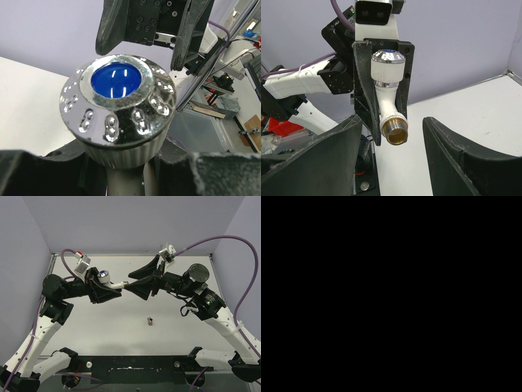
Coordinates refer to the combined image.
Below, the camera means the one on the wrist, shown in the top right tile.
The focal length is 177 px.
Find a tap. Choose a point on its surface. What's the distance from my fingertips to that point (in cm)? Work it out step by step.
Where the fingertips would meet: pixel (391, 118), depth ≈ 14.9 cm
Tap: pixel (387, 102), depth ≈ 20.0 cm
Ahead = object depth - fingertip depth = 20.0 - 14.9 = 5.1 cm
Right of the fingertips ≈ -0.6 cm
Down from the fingertips ≈ -1.2 cm
Straight-line distance = √(ahead² + right² + down²) = √(5.1² + (-0.6)² + (-1.2)²) = 5.3 cm
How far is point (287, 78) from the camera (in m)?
0.39
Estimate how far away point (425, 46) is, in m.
0.73
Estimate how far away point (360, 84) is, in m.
0.21
